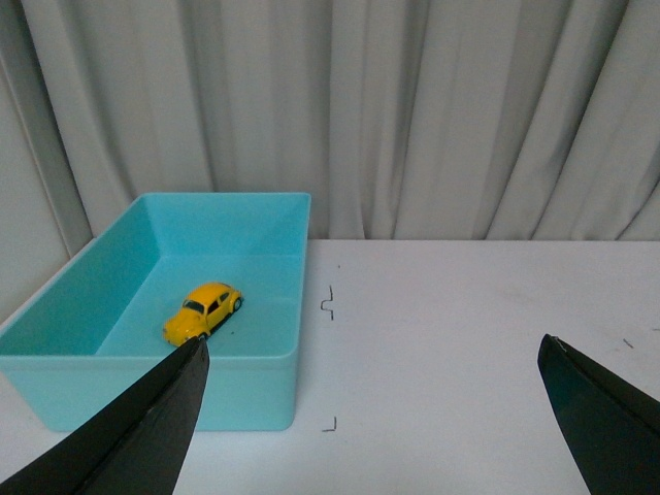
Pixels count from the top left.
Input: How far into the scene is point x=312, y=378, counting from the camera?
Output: 42.0 cm
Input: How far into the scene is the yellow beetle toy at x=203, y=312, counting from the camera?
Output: 43.0 cm
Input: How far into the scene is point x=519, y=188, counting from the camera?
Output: 56.4 cm
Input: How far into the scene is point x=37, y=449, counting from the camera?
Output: 35.0 cm
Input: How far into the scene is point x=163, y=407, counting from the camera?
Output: 7.8 cm
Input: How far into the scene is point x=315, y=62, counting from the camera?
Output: 47.3 cm
